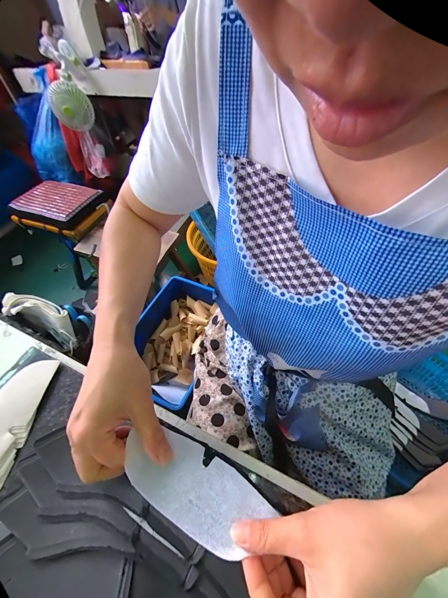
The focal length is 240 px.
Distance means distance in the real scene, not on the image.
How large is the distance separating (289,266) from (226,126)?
0.414 ft

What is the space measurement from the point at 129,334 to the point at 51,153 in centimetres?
164.4

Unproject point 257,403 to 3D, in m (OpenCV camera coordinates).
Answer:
(0.056, 0.175, 0.401)

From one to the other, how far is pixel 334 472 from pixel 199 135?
525 millimetres

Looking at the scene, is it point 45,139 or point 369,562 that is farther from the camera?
point 45,139

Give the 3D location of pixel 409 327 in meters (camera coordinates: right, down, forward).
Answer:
(0.135, 0.021, 0.174)

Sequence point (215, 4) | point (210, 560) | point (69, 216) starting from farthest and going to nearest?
point (69, 216) > point (210, 560) > point (215, 4)

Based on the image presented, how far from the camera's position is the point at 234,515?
0.212m

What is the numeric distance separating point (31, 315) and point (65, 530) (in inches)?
13.92

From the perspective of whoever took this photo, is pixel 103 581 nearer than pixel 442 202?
No

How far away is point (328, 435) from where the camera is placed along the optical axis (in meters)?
0.382

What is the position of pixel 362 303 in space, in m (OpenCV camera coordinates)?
(0.106, 0.003, 0.184)

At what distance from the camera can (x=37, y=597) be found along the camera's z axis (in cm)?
19.3

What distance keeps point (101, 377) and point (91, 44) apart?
6.248ft

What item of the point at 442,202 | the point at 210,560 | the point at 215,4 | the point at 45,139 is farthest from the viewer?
the point at 45,139

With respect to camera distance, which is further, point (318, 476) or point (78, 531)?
point (318, 476)

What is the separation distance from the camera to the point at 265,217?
21.4 centimetres

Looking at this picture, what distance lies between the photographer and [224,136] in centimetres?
19.9

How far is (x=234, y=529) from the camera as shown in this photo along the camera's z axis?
7.88 inches

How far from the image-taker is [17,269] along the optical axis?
1511mm

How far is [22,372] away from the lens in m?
0.321

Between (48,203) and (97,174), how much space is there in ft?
1.939

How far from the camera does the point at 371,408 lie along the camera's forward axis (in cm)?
38.9
